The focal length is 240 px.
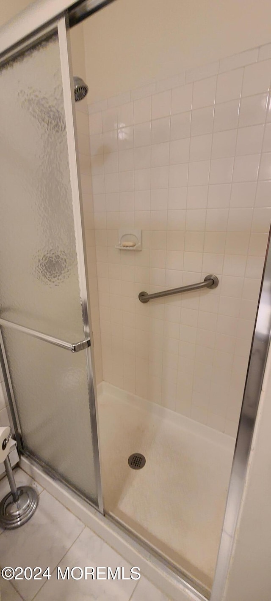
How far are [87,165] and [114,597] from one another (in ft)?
6.61

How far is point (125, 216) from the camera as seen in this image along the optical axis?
1419mm

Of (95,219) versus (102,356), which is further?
(102,356)

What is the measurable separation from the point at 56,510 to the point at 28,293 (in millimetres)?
1034

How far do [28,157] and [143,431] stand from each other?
1.59 meters

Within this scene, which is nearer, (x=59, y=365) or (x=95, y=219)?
(x=59, y=365)

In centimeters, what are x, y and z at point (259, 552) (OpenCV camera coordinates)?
(26, 53, 50)

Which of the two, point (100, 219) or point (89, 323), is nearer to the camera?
point (89, 323)

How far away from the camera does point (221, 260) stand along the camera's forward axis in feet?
3.86

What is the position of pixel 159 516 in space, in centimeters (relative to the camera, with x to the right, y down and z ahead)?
(11, 99, 108)

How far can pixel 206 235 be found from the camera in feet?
3.88

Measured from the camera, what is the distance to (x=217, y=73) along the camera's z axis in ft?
3.25

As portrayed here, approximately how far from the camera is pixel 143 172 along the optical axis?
129 cm

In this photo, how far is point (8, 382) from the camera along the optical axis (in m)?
1.19

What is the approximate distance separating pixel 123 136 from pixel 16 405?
1566 mm

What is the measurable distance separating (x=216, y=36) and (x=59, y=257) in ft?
3.70

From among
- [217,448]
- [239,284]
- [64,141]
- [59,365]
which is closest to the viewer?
[64,141]

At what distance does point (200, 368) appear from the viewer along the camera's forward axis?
1393mm

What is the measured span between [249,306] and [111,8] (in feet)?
5.57

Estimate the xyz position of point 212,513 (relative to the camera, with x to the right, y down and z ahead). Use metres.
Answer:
(0.36, 1.00, 1.10)

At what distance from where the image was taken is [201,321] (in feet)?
4.33

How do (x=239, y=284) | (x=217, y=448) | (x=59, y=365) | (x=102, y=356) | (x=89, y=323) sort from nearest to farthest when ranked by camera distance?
(x=89, y=323)
(x=59, y=365)
(x=239, y=284)
(x=217, y=448)
(x=102, y=356)

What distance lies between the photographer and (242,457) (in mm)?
492
